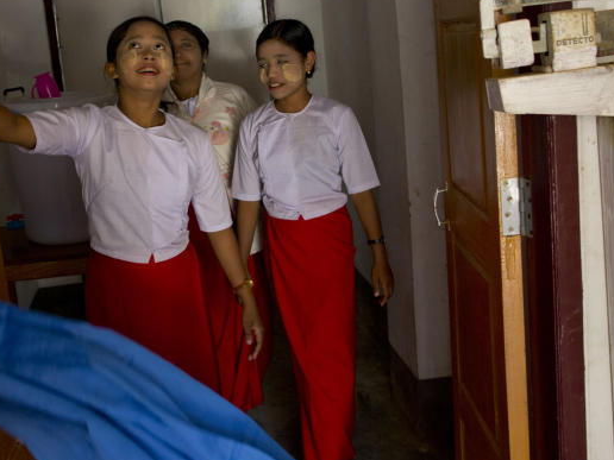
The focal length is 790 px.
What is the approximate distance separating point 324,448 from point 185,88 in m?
1.36

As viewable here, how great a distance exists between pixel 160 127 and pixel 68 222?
0.82 meters

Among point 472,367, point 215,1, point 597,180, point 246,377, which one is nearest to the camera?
point 597,180

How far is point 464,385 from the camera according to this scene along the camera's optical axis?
1966 mm

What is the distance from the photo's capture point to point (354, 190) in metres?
2.41

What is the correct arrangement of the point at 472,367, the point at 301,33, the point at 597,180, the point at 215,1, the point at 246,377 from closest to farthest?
the point at 597,180 → the point at 472,367 → the point at 301,33 → the point at 246,377 → the point at 215,1

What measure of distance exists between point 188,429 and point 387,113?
188 centimetres

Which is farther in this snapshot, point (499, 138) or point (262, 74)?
point (262, 74)

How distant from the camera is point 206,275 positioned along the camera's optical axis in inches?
106

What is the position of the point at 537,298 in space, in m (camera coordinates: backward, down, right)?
(-1.51, 0.12, 0.41)

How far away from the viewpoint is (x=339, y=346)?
93.7 inches

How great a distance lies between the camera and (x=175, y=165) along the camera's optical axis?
2.02 meters

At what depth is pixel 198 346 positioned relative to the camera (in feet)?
7.01

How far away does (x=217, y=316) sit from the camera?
2736mm

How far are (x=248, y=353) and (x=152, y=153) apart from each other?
3.06ft

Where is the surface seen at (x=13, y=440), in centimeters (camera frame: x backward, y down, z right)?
(-176, 48, -67)

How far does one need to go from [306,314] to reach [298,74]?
2.38 feet

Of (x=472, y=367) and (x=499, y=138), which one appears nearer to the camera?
(x=499, y=138)

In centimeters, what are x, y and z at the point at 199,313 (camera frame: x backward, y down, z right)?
(-213, 23, -29)

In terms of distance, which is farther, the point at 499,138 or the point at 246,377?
the point at 246,377

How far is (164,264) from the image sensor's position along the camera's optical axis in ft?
6.71

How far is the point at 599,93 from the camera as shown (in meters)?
1.19

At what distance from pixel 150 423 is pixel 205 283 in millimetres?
1441
